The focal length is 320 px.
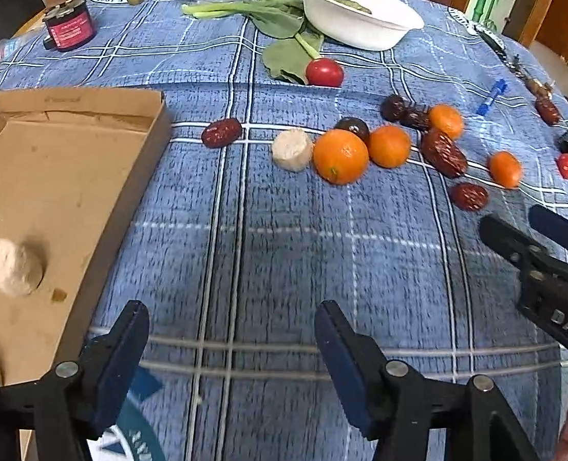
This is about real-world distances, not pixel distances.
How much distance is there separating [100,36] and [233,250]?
1.107 ft

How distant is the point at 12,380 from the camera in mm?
121

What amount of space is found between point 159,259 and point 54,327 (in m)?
0.080

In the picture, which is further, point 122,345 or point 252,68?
point 252,68

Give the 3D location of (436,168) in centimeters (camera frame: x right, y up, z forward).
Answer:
(12.4, 4.8, 23.0)

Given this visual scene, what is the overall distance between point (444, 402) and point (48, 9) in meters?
0.487

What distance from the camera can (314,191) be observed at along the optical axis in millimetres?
207

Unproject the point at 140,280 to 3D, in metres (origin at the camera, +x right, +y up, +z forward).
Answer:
(-0.082, -0.030, 0.167)

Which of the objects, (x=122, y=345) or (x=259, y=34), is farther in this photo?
(x=259, y=34)

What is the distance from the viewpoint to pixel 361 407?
0.070 metres

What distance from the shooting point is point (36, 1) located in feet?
2.245

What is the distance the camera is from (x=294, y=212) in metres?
0.198

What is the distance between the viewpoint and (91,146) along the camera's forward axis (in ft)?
0.670

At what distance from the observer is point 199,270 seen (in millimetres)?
175

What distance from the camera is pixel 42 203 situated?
0.178 m

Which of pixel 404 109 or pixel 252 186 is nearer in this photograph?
pixel 252 186
